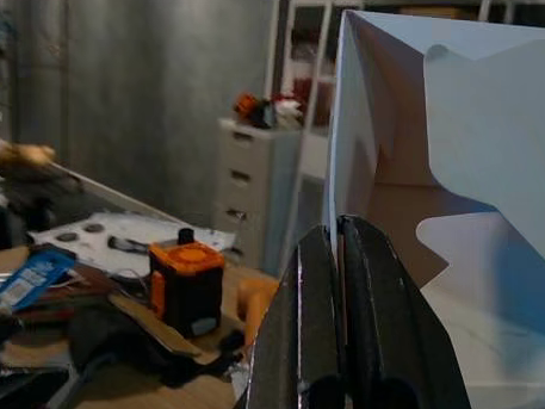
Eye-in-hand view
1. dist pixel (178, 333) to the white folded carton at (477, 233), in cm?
They're about 45.6 cm apart.
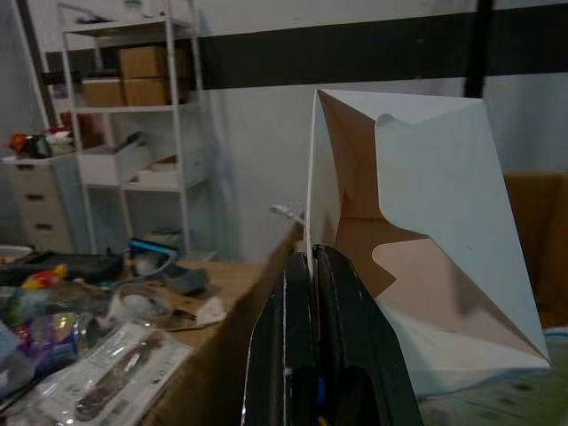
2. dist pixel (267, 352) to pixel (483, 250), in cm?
They're about 8.4 cm apart.
